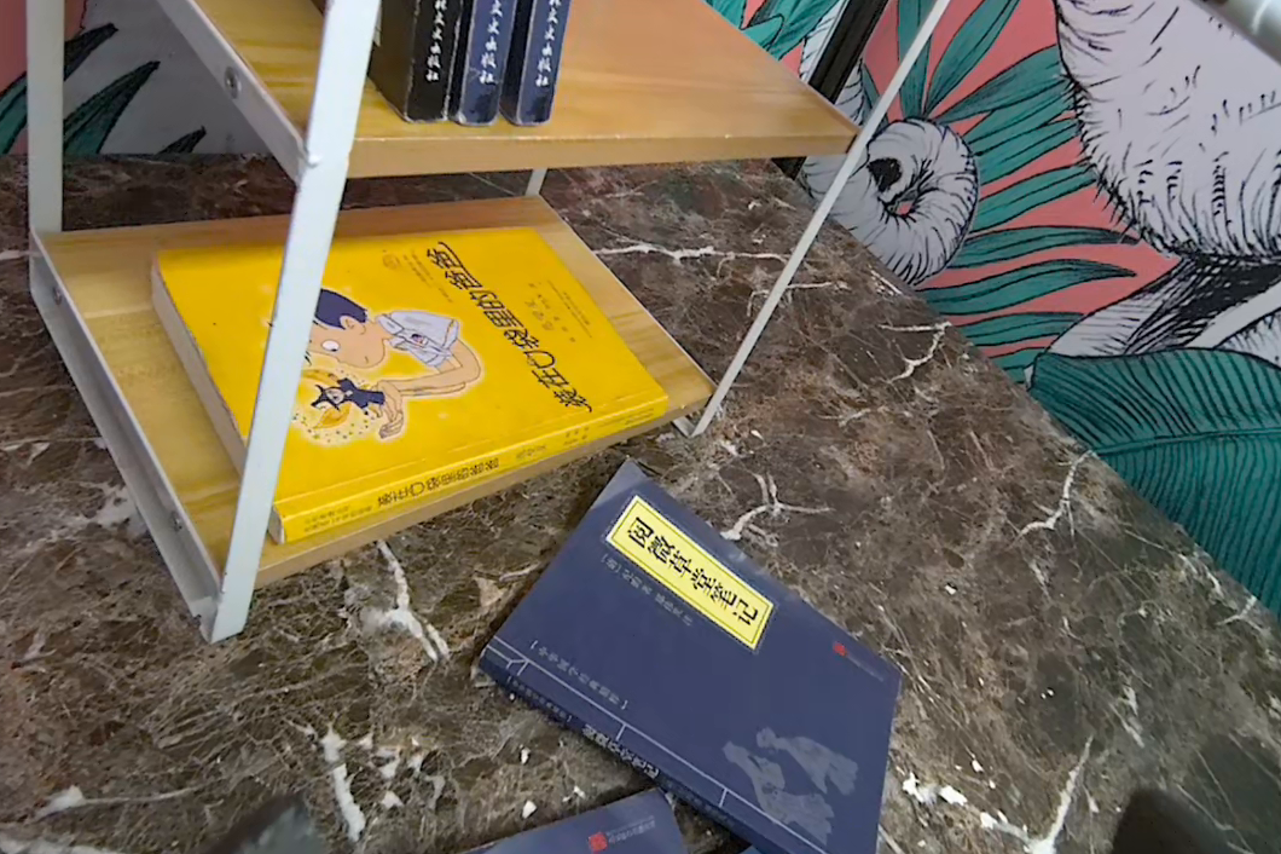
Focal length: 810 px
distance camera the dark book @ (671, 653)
15.2 in
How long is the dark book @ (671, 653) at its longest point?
7.3 in
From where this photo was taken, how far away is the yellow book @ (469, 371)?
16.0 in
